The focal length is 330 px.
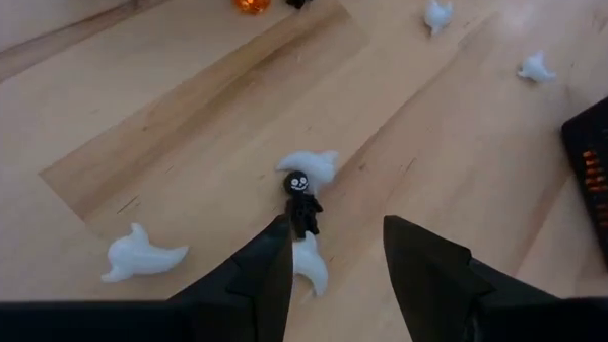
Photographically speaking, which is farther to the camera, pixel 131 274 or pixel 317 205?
pixel 317 205

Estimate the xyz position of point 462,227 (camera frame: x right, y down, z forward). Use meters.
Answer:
(0.106, 0.038, 0.215)

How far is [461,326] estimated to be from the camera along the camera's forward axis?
6.1 cm

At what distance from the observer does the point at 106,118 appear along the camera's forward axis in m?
0.162

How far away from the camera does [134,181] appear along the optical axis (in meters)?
0.159

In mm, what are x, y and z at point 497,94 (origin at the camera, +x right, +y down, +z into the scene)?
(157, -61, 259)

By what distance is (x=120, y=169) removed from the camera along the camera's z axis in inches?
6.21

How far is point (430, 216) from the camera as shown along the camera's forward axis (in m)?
0.209

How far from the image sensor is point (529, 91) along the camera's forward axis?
27.4 centimetres

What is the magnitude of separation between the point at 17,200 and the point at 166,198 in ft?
0.192

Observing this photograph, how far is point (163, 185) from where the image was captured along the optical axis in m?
0.162

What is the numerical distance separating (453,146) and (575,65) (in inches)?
7.57

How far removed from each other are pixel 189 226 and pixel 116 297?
4.2 cm

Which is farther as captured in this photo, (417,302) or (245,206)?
(245,206)

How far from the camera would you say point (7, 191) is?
0.142 meters

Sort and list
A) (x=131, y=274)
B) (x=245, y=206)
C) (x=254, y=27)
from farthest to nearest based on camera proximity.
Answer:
(x=254, y=27)
(x=245, y=206)
(x=131, y=274)

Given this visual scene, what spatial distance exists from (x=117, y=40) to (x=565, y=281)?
0.333m

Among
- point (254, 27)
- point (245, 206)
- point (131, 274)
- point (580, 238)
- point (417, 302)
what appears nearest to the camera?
point (417, 302)

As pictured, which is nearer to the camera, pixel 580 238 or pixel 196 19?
pixel 196 19

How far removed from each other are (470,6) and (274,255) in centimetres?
29.7

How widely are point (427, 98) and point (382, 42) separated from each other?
52mm

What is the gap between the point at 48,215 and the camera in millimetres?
144

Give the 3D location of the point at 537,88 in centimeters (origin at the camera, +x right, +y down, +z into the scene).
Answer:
(20.4, -7.2, 27.8)
